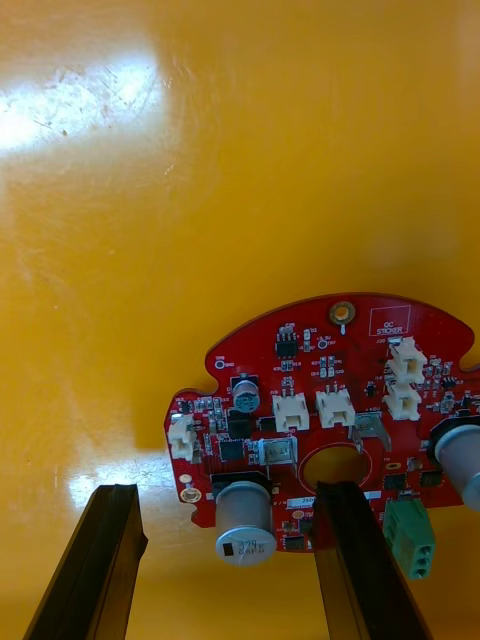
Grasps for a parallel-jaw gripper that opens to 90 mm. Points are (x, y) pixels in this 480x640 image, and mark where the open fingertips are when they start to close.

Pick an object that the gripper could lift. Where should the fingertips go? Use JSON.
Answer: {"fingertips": [[289, 315], [336, 477]]}

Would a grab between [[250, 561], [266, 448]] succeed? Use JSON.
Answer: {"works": true}

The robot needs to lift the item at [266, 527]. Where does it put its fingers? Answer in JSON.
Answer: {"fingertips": [[177, 515], [310, 501]]}

